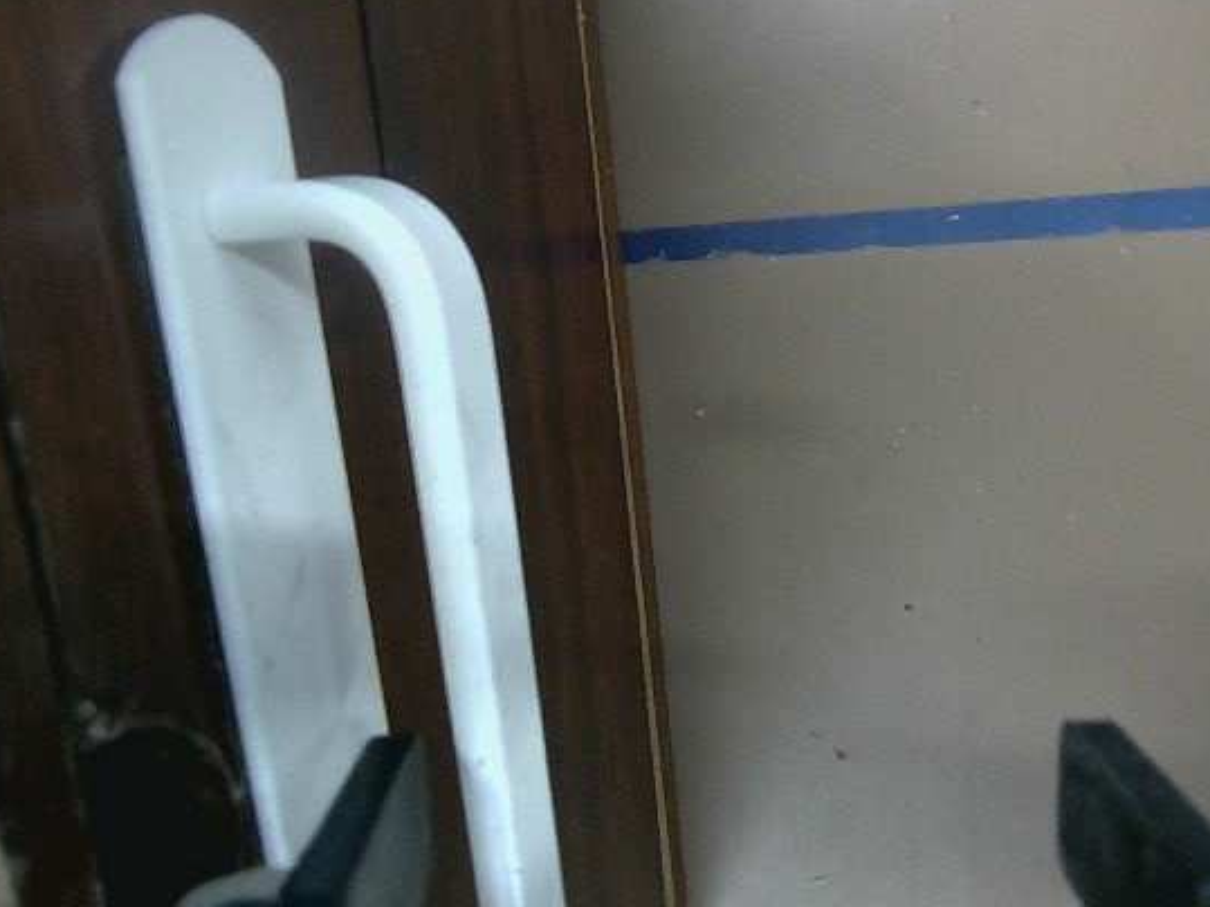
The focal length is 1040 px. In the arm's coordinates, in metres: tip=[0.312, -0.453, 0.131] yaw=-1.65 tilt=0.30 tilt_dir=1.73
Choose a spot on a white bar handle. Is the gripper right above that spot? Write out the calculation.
White bar handle: pixel (232, 221)
Where the gripper would land: (845, 497)
Offset right in the picture ≈ -0.056 m
Offset up in the picture ≈ 0.082 m
Picture right, in the arm's axes = (cos(yaw), sin(yaw)) = (cos(-1.65), sin(-1.65)) = (-0.079, -0.997)
Picture up, in the arm's axes = (-sin(yaw), cos(yaw)) = (0.997, -0.079)
Move = offset right × picture right + offset up × picture up = -0.056 × (-0.079, -0.997) + 0.082 × (0.997, -0.079) = (0.086, 0.049) m
Target = tip + move = (0.312, -0.453) + (0.086, 0.049) = (0.398, -0.404) m
Distance to move = √(0.086² + 0.049²) = 0.099 m
Lined up (within 0.02 m)? 0.099 ≥ 0.02, so no
